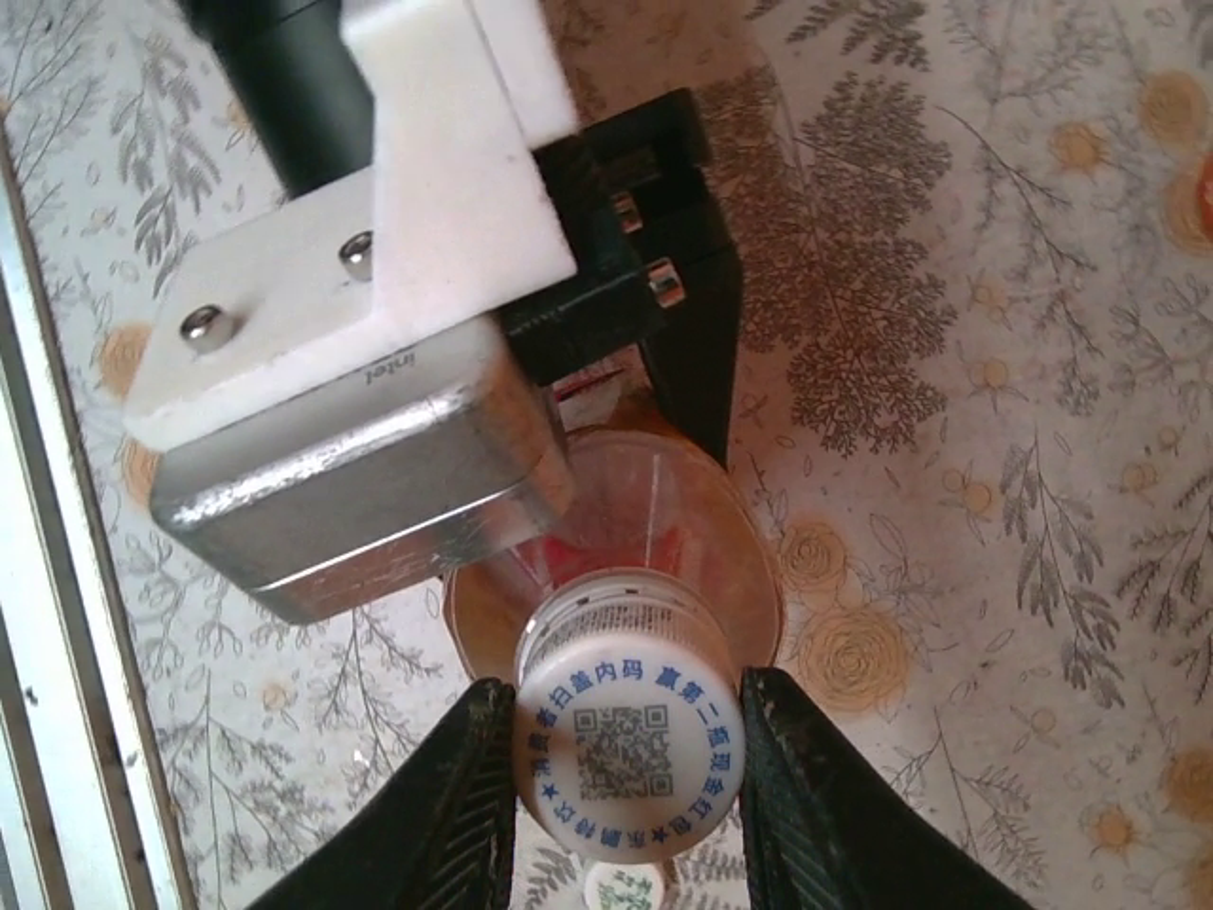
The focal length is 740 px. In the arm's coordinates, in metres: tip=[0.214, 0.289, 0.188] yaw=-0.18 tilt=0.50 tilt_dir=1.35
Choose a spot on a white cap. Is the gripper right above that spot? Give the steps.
White cap: at (630, 738)
Where the gripper would land: (624, 709)
Gap right in the image ≈ 0.000 m
Gap up in the image ≈ -0.002 m
Image right, in the arm's axes = (cos(yaw), sin(yaw)) = (cos(-0.18), sin(-0.18)) = (0.984, -0.179)
Image up, in the arm's axes = (-sin(yaw), cos(yaw)) = (0.179, 0.984)
Move = gap right × image right + gap up × image up = 0.000 × (0.984, -0.179) + (-0.002) × (0.179, 0.984) = (0.000, -0.002) m
Goal = tip + move = (0.214, 0.289) + (0.000, -0.002) = (0.214, 0.287) m
Distance to move = √(0.000² + (-0.002)²) = 0.002 m
Lined up (within 0.02 m)? 0.002 < 0.02, so yes
